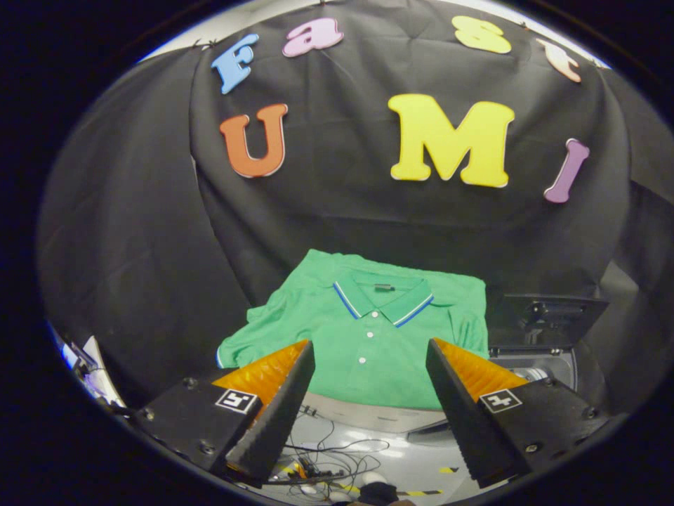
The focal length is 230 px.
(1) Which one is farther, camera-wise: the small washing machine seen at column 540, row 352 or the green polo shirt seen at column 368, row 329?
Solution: The small washing machine
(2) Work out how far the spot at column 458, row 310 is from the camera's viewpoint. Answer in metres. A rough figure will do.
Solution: 0.31 metres
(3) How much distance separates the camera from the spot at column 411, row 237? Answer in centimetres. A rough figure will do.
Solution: 75 centimetres
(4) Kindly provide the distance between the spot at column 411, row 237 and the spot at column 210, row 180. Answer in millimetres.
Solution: 878 millimetres
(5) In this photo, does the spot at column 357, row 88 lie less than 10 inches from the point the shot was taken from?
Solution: No
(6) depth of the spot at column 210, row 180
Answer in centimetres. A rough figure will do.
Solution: 83 centimetres
